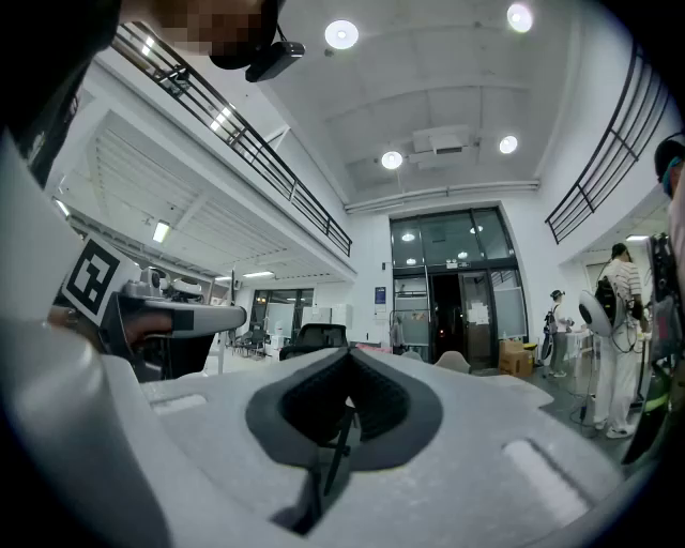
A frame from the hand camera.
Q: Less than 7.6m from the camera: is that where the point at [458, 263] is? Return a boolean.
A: true
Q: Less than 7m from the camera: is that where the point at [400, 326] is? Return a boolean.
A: true
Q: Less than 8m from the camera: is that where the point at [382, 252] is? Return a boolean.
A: true
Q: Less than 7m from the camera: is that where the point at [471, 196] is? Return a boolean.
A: true
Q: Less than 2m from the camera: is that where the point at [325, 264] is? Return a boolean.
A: false
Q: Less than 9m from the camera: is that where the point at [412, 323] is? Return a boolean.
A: true
